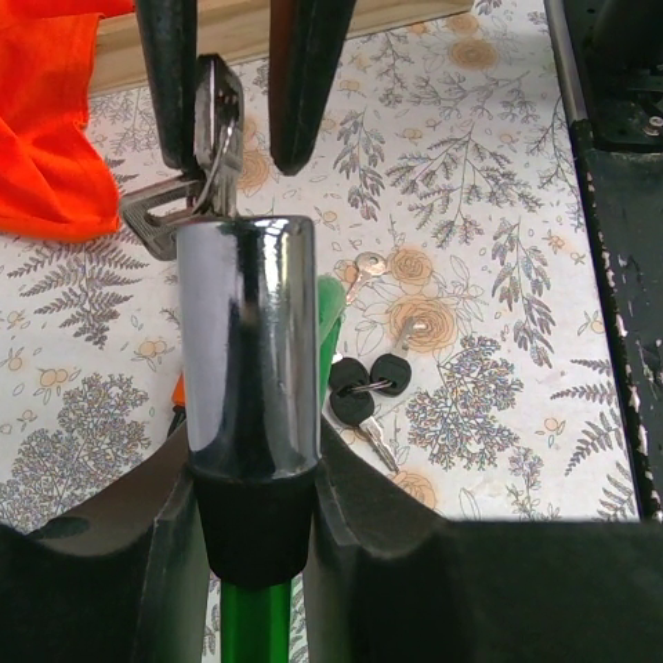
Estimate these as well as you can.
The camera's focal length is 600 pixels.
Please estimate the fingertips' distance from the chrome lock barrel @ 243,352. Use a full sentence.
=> The distance from the fingertips to the chrome lock barrel @ 243,352 is 6.5 centimeters.
